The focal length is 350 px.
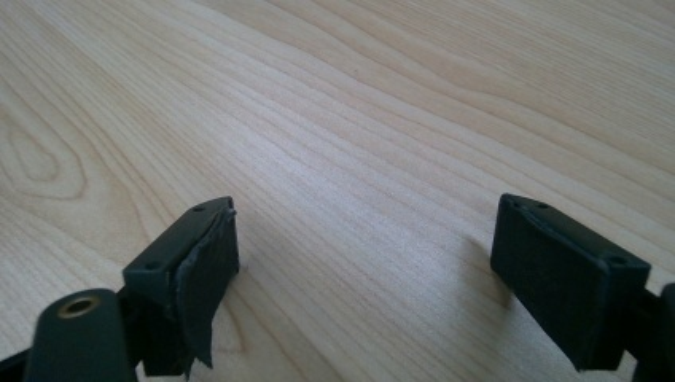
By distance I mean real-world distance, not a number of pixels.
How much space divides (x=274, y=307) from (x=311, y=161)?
0.05 meters

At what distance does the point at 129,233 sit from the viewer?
0.11 m

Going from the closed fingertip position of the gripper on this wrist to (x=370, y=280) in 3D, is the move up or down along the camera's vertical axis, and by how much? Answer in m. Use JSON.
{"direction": "down", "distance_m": 0.020}

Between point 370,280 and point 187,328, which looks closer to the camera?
point 187,328

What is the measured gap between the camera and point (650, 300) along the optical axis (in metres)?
0.06

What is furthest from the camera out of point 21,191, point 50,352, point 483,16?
point 483,16

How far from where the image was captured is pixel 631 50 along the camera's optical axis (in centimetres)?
15.3

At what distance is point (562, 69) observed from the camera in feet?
0.48

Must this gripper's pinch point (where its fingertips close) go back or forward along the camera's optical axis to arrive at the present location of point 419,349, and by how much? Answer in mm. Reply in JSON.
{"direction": "back", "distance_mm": 17}

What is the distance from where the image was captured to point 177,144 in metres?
0.13

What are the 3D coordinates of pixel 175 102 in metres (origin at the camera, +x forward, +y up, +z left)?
(0.136, 0.035, 0.064)

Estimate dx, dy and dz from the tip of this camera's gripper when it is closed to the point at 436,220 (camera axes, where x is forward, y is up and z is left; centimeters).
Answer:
(0.1, -0.3, -2.4)

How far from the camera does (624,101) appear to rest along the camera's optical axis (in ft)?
0.46

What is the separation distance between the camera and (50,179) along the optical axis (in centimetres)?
11.9

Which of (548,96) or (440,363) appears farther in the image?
(548,96)

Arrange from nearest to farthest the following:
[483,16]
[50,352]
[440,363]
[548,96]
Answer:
[50,352] → [440,363] → [548,96] → [483,16]

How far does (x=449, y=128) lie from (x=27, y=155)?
6.09 inches

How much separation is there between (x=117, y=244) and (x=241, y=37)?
10.1 centimetres

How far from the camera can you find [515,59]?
0.15 m

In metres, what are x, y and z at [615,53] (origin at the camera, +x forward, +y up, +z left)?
(0.152, 0.061, -0.123)

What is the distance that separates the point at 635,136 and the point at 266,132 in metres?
0.14

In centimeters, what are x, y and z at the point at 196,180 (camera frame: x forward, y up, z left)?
(11.9, 0.3, 4.8)

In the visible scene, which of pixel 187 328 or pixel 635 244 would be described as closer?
pixel 187 328

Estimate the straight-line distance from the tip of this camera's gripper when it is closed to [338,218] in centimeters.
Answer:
0.9

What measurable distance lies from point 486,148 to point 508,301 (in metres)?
0.05

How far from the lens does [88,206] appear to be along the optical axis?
114 millimetres

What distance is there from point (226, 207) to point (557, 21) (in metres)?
0.17
